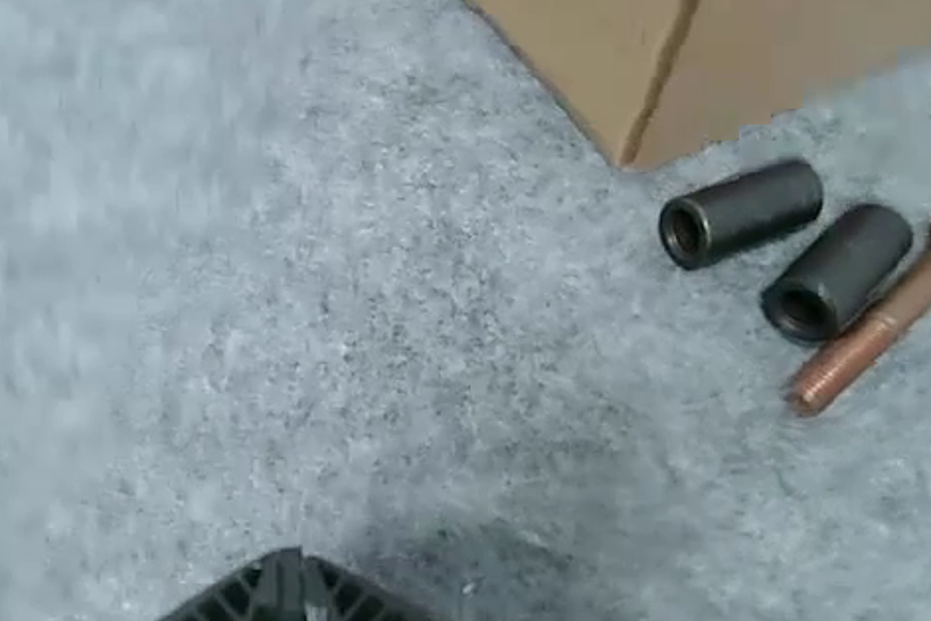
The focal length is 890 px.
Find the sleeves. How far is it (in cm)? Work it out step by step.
Location: (740, 214)
Edges: (729, 179), (754, 248)
Apparent size = √((754 - 729)² + (248 - 179)²) = 73 px
Actual size ≈ 1.7 cm
Distance = focal length × actual size / apparent size = 890 × 1.7 / 73 = 20.7 cm
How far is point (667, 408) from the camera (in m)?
0.203
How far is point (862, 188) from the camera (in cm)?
23.5
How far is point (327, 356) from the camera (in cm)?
20.5
